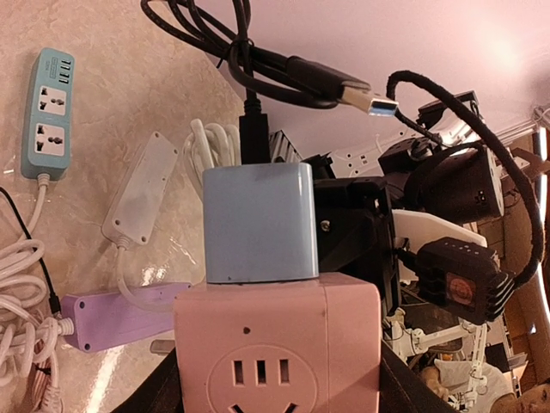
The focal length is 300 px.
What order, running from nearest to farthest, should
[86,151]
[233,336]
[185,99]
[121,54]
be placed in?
[233,336] → [86,151] → [121,54] → [185,99]

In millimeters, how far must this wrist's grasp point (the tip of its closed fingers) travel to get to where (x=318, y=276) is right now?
31

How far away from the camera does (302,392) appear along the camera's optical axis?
0.073 meters

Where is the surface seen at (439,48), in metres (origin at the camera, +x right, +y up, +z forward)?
(0.393, 0.379, 0.588)

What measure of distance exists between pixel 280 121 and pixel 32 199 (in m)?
0.667

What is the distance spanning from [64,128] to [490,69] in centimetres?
87.7

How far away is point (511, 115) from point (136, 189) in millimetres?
918

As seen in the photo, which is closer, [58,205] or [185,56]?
[58,205]

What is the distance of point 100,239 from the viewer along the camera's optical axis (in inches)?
11.62

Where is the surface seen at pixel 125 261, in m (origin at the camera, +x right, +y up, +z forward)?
(-0.172, -0.062, 0.315)

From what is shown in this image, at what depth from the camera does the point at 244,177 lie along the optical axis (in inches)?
3.91

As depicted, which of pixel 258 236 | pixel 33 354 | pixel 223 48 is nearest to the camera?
pixel 258 236

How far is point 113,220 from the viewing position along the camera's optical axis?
0.973 feet

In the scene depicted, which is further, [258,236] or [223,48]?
[223,48]

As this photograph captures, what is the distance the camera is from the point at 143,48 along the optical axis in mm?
447

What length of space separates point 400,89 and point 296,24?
0.300 meters

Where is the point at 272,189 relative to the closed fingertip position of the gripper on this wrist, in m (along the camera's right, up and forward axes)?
(-0.002, 0.056, 0.004)

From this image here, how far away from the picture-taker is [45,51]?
249 mm

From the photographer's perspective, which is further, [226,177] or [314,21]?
[314,21]

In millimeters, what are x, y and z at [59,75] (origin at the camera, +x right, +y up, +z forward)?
(-248, 151, 264)

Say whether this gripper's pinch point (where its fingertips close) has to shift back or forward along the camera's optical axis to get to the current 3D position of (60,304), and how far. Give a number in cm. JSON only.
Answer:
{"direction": "forward", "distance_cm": 11.9}

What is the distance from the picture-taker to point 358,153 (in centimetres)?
56.6

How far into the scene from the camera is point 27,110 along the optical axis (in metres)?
0.239

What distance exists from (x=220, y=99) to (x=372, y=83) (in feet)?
1.223

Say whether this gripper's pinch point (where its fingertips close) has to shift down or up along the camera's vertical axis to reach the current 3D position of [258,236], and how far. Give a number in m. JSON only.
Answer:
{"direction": "up", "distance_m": 0.042}

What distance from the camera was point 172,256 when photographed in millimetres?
376

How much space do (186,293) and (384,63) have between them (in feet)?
2.405
